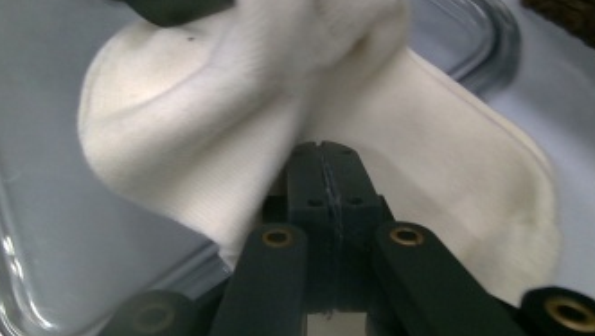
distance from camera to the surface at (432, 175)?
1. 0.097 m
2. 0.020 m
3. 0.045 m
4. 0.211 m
1
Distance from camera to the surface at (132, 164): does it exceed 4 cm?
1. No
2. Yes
2
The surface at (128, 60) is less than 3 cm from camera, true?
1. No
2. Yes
1
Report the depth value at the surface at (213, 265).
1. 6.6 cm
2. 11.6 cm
2
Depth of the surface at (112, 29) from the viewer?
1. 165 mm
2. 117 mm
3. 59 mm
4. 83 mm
1
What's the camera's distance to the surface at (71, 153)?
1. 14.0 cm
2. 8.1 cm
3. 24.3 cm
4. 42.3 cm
1
